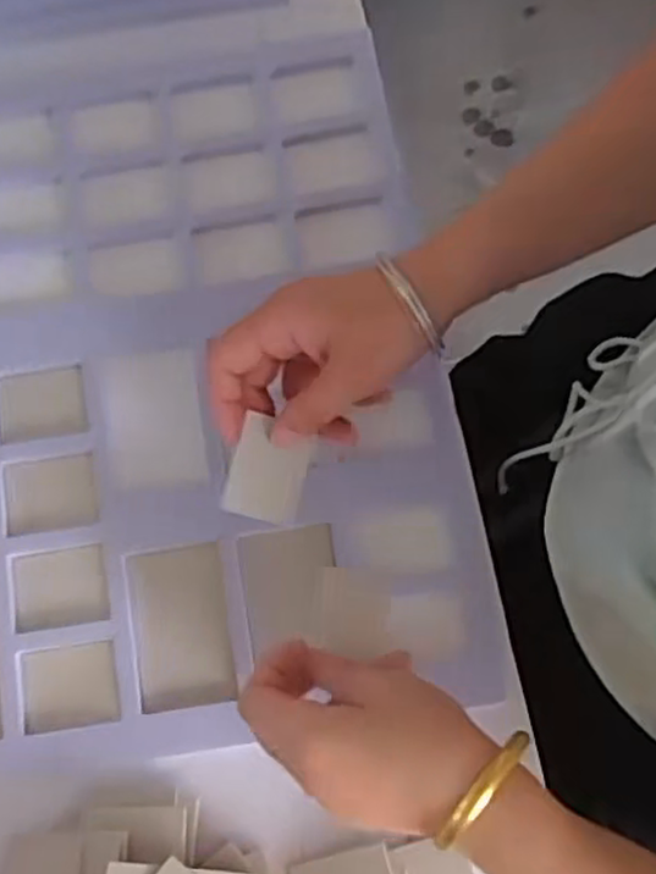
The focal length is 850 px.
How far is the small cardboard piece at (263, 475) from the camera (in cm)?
43.9
